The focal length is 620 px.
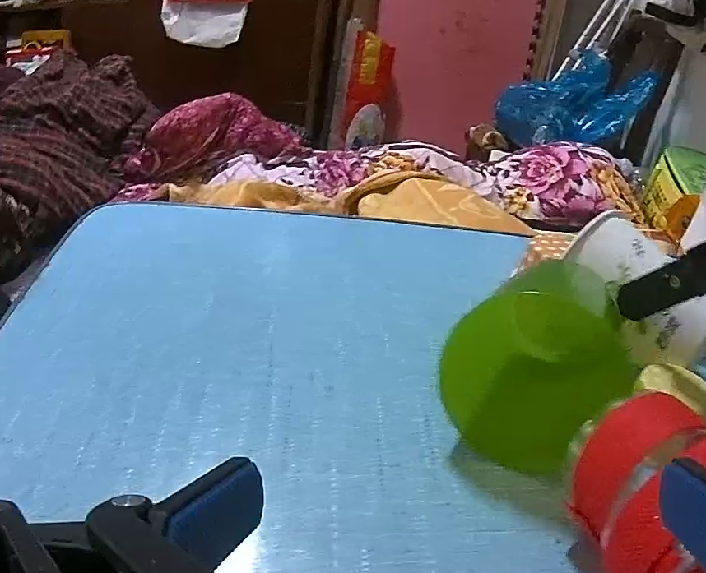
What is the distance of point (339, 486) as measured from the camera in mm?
201

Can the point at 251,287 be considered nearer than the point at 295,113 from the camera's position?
Yes

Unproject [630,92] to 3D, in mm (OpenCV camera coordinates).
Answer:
(641, -475, 1300)

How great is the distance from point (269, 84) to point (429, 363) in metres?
2.109

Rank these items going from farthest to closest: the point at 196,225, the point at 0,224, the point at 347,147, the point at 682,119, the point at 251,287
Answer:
the point at 347,147
the point at 682,119
the point at 0,224
the point at 196,225
the point at 251,287

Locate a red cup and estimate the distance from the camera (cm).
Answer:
(634, 505), 14.1 cm

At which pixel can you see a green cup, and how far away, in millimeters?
[527,374], 203 millimeters

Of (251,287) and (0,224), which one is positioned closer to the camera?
(251,287)

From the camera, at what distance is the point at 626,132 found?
1329 mm

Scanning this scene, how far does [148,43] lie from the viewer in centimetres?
212.1

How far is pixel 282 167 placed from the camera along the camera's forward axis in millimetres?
1170

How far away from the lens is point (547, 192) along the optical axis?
1.077 meters

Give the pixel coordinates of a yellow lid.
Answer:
(675, 382)

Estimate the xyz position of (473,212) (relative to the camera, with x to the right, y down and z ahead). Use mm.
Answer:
(158, -99, 800)

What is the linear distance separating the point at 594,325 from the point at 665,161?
3.506 feet

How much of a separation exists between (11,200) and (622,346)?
83.2 centimetres

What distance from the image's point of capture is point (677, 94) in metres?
1.311

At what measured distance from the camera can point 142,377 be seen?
0.238 m

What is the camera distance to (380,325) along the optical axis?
0.286m

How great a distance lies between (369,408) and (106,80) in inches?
44.04
